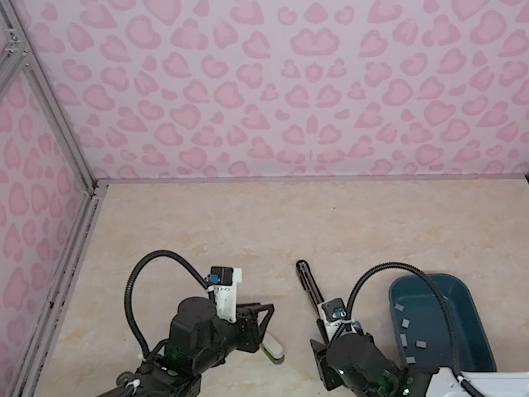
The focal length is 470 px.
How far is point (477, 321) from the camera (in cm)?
90.5
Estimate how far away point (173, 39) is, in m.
0.972
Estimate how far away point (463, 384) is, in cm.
56.2
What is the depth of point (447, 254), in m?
1.086
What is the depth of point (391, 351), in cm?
93.2
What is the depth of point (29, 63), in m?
0.968
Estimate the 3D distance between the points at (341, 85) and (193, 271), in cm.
56.7
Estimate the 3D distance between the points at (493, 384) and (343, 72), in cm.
72.9
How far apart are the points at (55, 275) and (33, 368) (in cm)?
23.6
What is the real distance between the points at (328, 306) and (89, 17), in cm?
73.7
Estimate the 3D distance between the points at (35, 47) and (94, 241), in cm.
44.1
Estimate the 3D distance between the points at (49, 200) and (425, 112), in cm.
91.6
